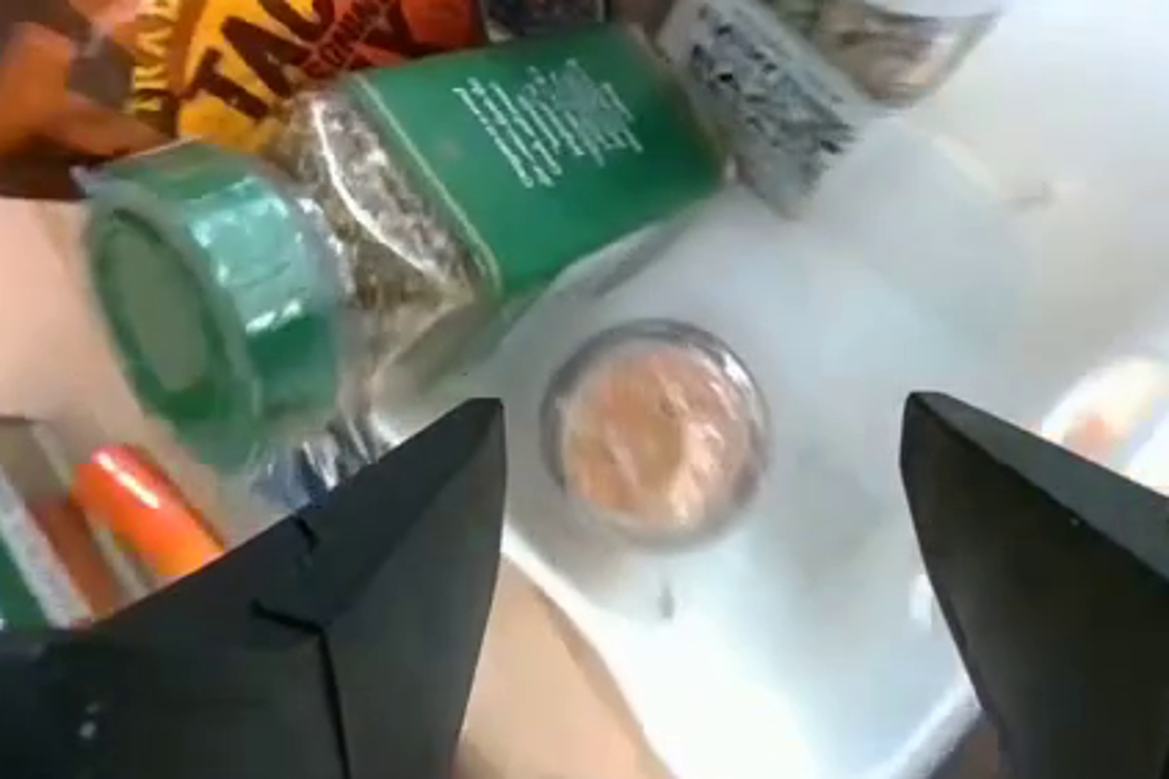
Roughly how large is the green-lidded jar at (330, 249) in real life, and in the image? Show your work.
Actual span ≈ 9.8 cm
Opposite edges: (114, 342), (686, 98)
Span in pixels = √((686 - 114)² + (342 - 98)²) = 622 px
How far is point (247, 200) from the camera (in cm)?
10.3
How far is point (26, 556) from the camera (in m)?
0.174
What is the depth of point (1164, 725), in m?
0.068
